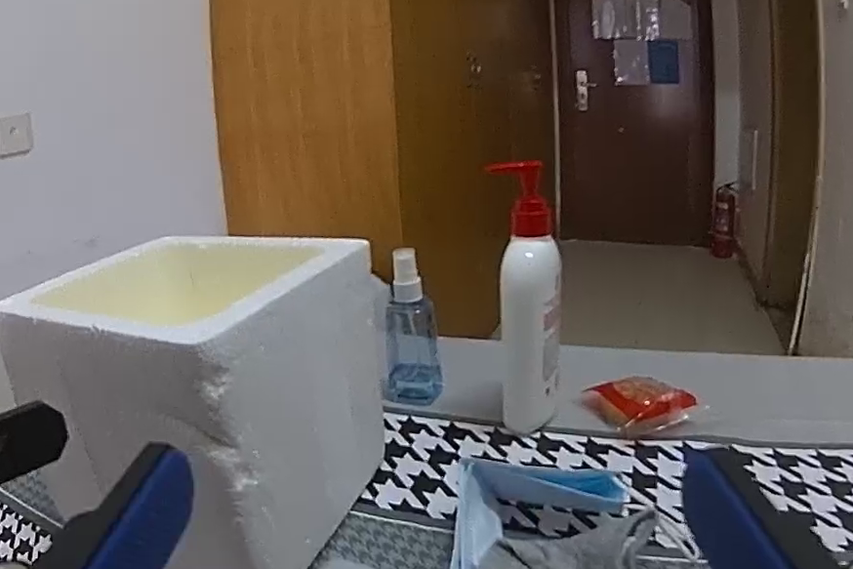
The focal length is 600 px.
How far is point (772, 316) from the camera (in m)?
2.472
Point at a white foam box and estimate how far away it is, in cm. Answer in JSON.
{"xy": [200, 395], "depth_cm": 23.1}
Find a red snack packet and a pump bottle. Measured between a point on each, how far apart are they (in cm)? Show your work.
Red snack packet: at (640, 400), depth ≈ 42.8 cm
Pump bottle: at (528, 337), depth ≈ 41.5 cm
Gap across the image ≈ 10.4 cm
Depth gap = 42.8 - 41.5 = 1.3 cm
Straight-line distance = √(gap across the image² + depth gap²) = √(10.4² + 1.3²) = 10.5 cm
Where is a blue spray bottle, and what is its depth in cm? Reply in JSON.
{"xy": [410, 337], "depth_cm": 48.4}
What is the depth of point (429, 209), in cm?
174.8
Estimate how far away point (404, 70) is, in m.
1.513
